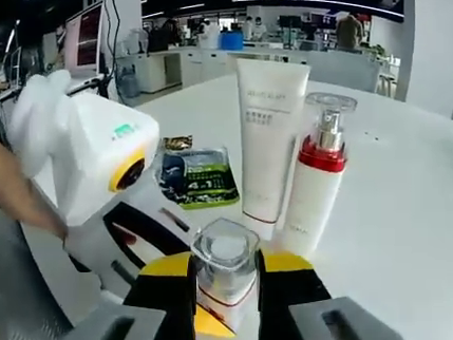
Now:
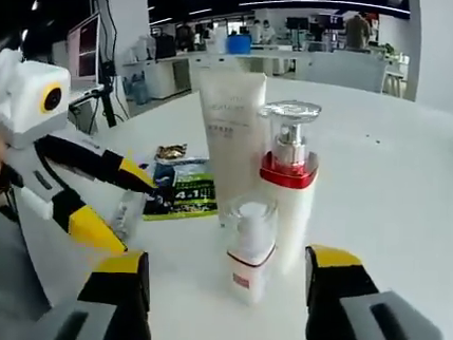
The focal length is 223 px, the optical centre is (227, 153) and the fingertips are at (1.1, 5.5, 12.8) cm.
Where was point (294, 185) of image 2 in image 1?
[330, 168]
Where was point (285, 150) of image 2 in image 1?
[324, 136]
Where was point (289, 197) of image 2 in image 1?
[324, 181]
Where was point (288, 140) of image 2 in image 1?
[328, 128]
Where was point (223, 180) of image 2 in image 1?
[255, 166]
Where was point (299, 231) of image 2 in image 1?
[326, 214]
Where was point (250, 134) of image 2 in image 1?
[289, 121]
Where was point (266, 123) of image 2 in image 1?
[307, 110]
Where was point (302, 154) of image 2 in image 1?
[338, 141]
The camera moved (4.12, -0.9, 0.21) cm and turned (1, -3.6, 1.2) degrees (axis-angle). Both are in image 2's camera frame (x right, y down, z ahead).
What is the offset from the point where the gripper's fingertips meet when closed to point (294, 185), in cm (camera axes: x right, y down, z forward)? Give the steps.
Match in image 1: (330, 168)
Lens distortion: too large to triangulate
Estimated depth ≈ 14.0 cm
Right of the camera ≈ 4.4 cm
Down from the camera ≈ 2.1 cm
Offset = (right, down, depth) - fingertips = (4.4, 2.1, 14.0) - (1.1, 5.5, 12.8) = (3.3, -3.4, 1.2) cm
Between the fingers? no
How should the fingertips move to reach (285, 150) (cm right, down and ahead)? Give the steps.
Match in image 1: (324, 136)
Lens distortion: too large to triangulate
Estimated depth ≈ 14.2 cm
Right of the camera = (x - centre x) × depth / focal length = (285 - 227) × 14.2 / 223 = 3.7 cm
Down from the camera = (y - centre y) × depth / focal length = (150 - 153) × 14.2 / 223 = -0.2 cm
Offset = (right, down, depth) - fingertips = (3.7, -0.2, 14.2) - (1.1, 5.5, 12.8) = (2.6, -5.7, 1.4) cm
Between the fingers? no
